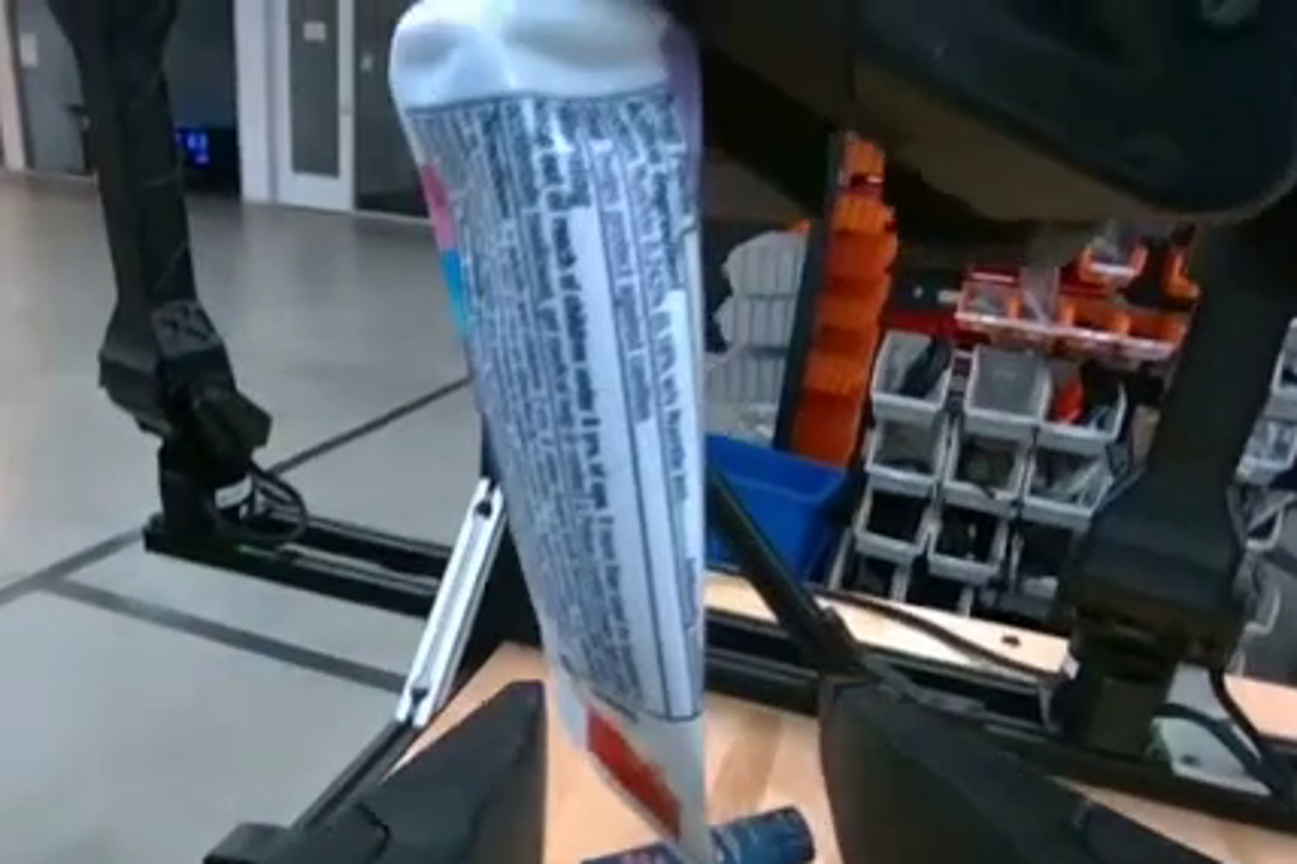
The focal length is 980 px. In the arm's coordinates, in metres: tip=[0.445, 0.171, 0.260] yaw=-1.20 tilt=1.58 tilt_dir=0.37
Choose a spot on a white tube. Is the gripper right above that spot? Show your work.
White tube: at (543, 86)
Where the gripper would land: (679, 718)
Error right in the picture ≈ -0.019 m
Error up in the picture ≈ -0.012 m (as if seen from straight overhead; perspective puts the point's pixel above the landing spot)
Picture right, in the arm's axes = (cos(yaw), sin(yaw)) = (cos(-1.20), sin(-1.20)) = (0.362, -0.932)
Picture up, in the arm's axes = (-sin(yaw), cos(yaw)) = (0.932, 0.362)
Move = error right × picture right + error up × picture up = -0.019 × (0.362, -0.932) + (-0.012) × (0.932, 0.362) = (-0.018, 0.013) m
New position = tip + move = (0.445, 0.171) + (-0.018, 0.013) = (0.427, 0.184) m
Distance to move = √((-0.018)² + 0.013²) = 0.022 m
Lined up (within 0.02 m)? 0.022 ≥ 0.02, so no
